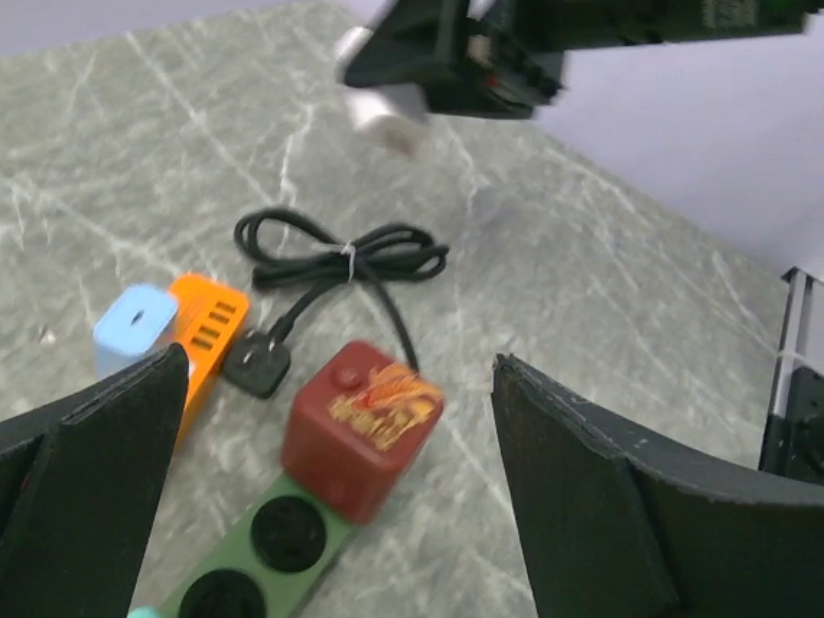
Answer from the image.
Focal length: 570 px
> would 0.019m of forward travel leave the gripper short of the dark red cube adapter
yes
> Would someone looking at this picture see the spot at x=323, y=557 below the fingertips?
yes
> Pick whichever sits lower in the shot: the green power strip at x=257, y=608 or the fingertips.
the green power strip at x=257, y=608
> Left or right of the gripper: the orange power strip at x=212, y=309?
left
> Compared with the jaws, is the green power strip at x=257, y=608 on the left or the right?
left
